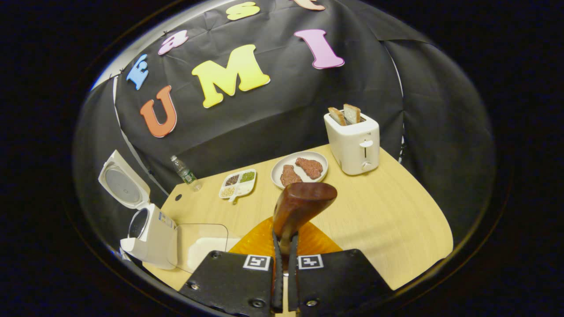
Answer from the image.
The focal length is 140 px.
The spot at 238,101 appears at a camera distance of 58.8 cm.
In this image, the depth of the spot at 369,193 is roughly 31.8 cm.
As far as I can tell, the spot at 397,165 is 34.4 cm from the camera.
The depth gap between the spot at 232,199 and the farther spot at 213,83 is 7.7 cm.
